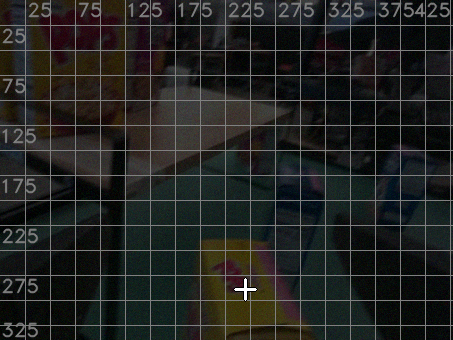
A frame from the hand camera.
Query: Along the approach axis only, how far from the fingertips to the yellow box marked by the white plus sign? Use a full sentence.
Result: Moving straight along its axis, the tool tip reaches the level of the yellow box marked by the white plus sign after 2.5 centimeters.
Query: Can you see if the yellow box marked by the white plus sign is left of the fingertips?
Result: no
